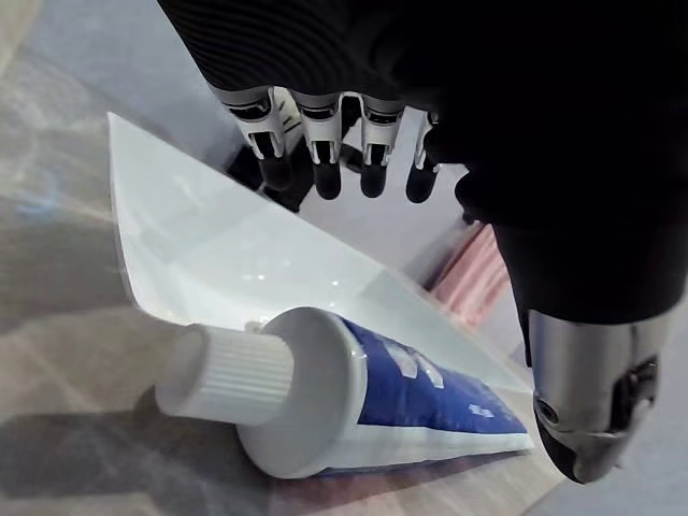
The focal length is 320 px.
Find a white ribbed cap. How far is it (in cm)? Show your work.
Location: (226, 375)
Edges: (167, 367), (289, 384)
Apparent size = sqrt((289 - 167)^2 + (384 - 367)^2) = 123 px
Physical size: about 3.2 cm
Distance from the camera = focal length * physical size / apparent size = 320 * 3.2 / 123 = 8.3 cm
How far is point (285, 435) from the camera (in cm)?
9.3
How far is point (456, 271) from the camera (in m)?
0.83
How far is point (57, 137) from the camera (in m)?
0.18
